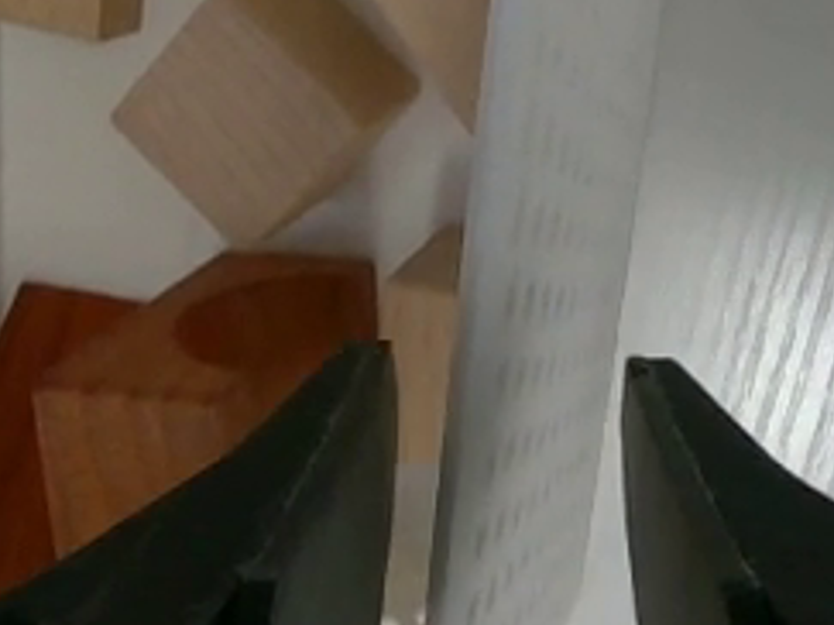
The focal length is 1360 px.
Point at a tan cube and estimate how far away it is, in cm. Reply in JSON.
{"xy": [269, 101], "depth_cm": 19.6}
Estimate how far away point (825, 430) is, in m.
0.22
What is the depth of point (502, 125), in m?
0.11
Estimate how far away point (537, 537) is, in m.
0.18
